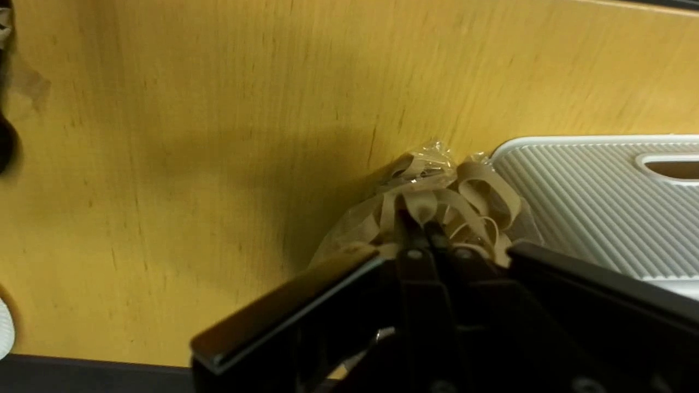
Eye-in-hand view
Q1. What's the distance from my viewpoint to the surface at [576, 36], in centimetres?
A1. Maybe 29.1 cm.

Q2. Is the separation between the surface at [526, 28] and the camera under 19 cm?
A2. no

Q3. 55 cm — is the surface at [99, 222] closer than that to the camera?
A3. yes

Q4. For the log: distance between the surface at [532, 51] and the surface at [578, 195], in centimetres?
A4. About 11.3 cm apart.

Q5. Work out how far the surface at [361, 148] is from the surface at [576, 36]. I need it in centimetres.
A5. It's about 17.8 cm.

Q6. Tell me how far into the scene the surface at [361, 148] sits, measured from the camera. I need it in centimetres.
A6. Approximately 33.8 cm.

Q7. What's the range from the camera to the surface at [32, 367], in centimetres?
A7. Roughly 48.5 cm from the viewpoint.

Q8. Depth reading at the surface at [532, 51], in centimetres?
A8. Looks like 29.7 cm.

